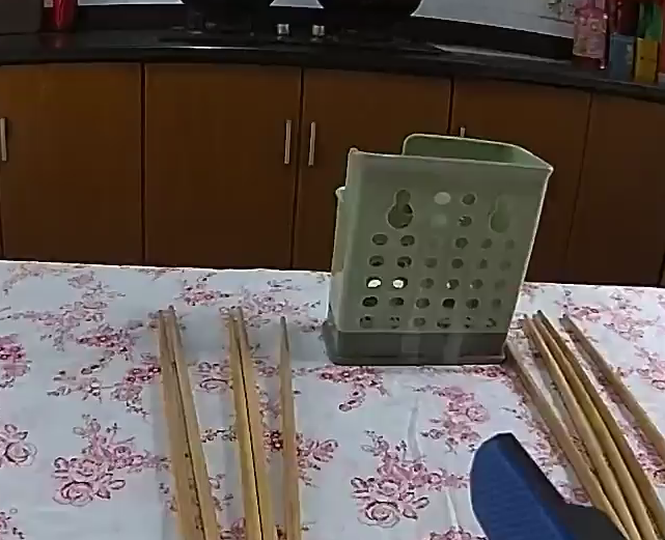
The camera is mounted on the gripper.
Q1. what is distance of the surface at (155,243) to the camera
I need it in meters. Reply in plain English.
A1. Maybe 1.56 meters.

Q2. what depth is the surface at (278,253) at
I need it in meters. Reply in plain English.
A2. The surface at (278,253) sits about 1.63 meters away.

Q3. Judge whether the surface at (494,496) lies more than 0.2 meters away from the camera. Reply YES or NO.
A3. NO

